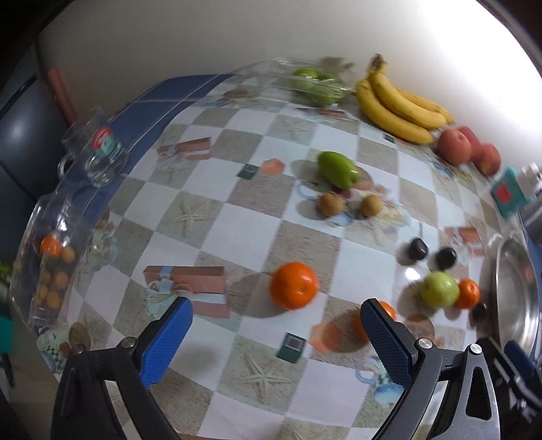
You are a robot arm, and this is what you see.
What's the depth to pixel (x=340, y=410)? 5.3 inches
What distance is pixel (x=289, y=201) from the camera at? 9.0 inches
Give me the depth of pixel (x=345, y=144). 10.6 inches
